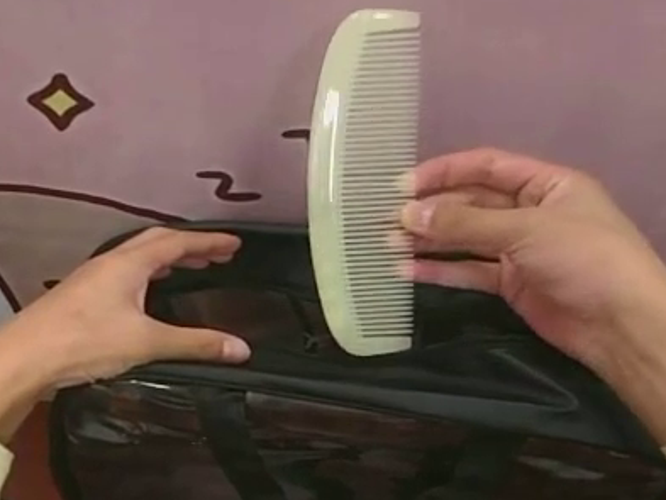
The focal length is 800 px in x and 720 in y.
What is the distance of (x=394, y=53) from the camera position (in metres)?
0.437

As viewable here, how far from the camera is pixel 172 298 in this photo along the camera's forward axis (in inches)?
22.71

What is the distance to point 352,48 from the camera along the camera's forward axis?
43.4 centimetres

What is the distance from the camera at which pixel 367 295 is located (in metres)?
0.446

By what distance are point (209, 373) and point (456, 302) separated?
158 mm

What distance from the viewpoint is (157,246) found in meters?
0.456

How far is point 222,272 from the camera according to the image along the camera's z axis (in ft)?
1.908

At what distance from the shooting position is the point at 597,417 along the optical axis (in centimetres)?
42.4

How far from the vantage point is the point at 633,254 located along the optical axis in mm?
384

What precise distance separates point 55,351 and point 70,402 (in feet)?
0.261

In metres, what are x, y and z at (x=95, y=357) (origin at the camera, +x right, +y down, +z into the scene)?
(-0.118, 0.059, 0.386)

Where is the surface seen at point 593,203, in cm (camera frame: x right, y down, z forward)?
(11.9, -2.2, 41.0)

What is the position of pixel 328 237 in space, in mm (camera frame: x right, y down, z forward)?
(-3, -7, 438)

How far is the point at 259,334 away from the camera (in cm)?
57.5
